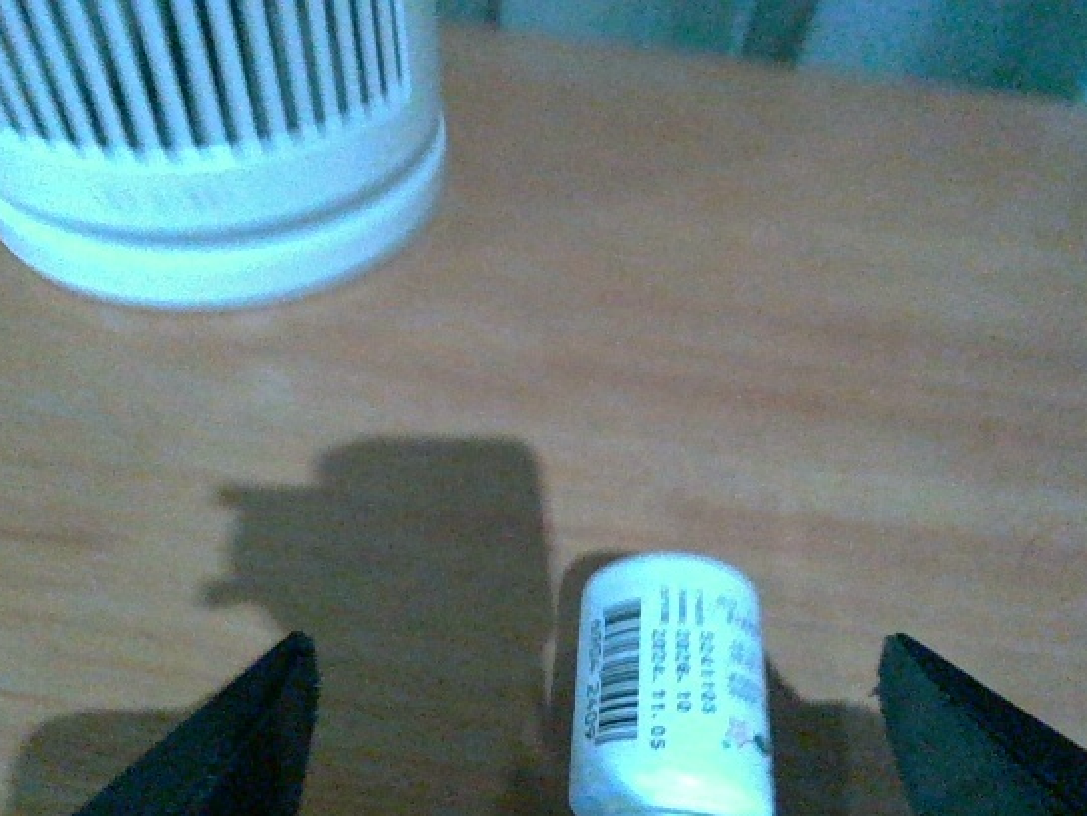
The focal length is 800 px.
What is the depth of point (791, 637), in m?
0.159
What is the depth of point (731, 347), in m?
0.214
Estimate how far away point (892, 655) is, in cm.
9.9
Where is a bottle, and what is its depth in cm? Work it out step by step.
Location: (671, 727)
Endpoints: (572, 754), (771, 754)
Apparent span = 771 - 572 = 199 px
Real span ≈ 2.9 cm
Distance from the camera = focal length · real span / apparent span = 800 · 2.9 / 199 = 11.7 cm
